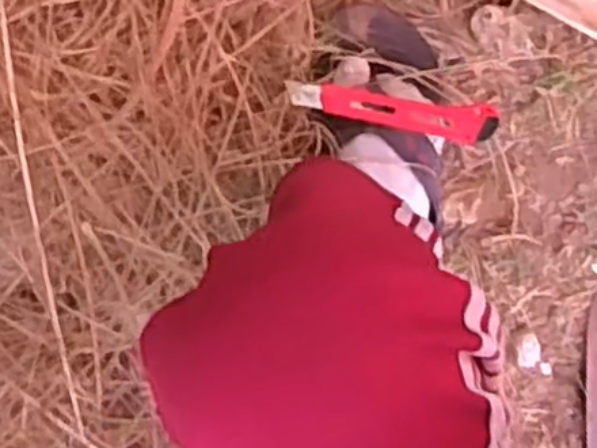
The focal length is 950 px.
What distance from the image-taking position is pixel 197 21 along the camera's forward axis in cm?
71.2

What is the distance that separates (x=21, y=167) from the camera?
2.230 ft

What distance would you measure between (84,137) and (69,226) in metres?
0.065

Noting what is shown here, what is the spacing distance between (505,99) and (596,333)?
22.3 centimetres

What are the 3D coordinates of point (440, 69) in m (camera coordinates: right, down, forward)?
(0.118, -0.129, 0.787)

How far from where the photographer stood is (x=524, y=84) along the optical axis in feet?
2.630

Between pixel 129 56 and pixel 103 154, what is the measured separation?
73mm

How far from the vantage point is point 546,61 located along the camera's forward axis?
0.798 metres

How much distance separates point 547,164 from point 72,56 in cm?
40.9

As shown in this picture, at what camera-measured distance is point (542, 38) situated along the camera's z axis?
31.74 inches

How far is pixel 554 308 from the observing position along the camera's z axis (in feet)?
2.728

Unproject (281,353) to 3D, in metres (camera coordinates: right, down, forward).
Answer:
(-0.006, 0.047, 0.345)

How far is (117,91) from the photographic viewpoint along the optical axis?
690 mm

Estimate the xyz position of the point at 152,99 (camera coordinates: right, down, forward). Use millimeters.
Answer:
(-107, -91, 695)

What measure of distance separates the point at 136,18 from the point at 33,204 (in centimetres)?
15.3

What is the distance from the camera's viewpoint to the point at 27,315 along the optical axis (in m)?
0.722

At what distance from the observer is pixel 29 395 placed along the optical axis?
728 mm

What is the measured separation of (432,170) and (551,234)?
14.6 centimetres
